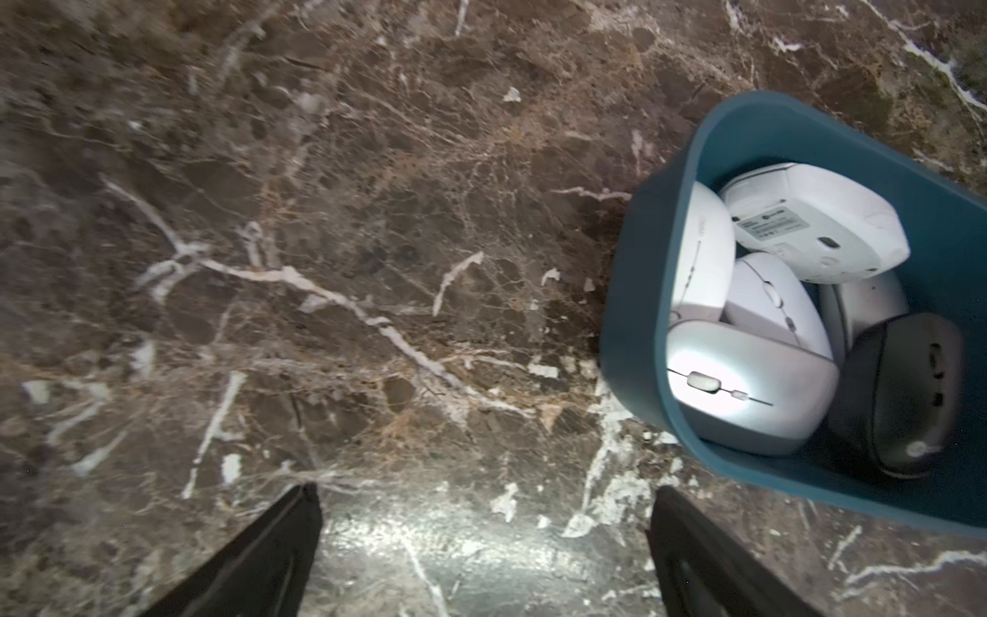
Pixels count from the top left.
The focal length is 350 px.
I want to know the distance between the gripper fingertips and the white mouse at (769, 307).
approximately 20.4 centimeters
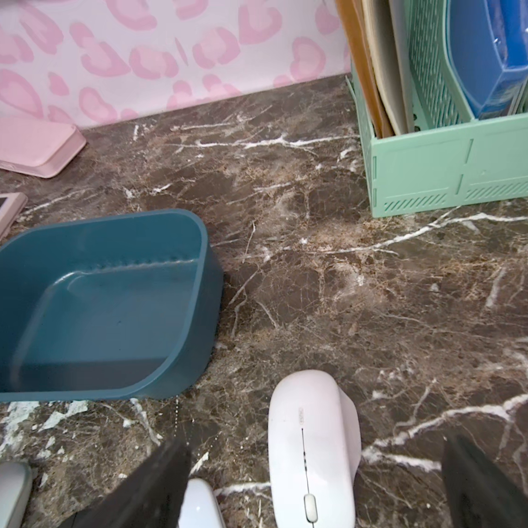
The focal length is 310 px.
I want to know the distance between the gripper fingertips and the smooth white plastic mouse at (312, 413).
approximately 13.7 centimeters
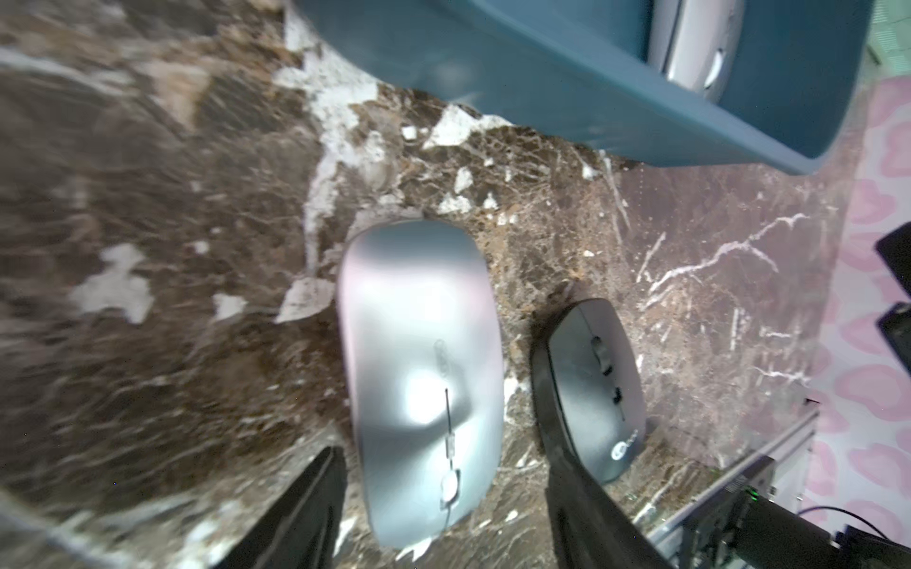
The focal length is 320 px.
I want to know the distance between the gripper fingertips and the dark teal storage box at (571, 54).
approximately 10.1 centimeters
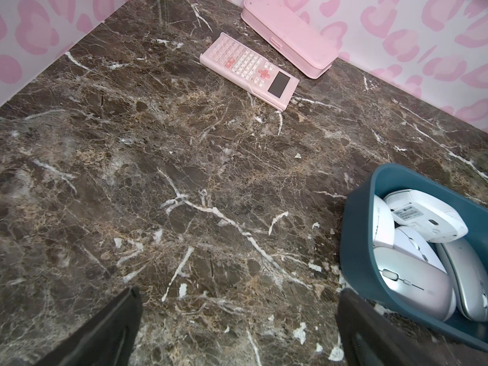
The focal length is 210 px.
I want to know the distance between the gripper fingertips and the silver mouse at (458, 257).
approximately 36.2 centimeters
